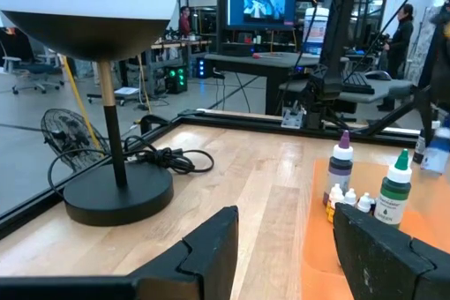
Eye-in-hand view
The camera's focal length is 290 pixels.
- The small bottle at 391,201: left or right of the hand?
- right
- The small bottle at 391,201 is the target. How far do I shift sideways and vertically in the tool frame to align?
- 6.2 inches to the right, 4.5 inches down
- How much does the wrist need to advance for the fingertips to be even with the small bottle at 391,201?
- 8.7 inches
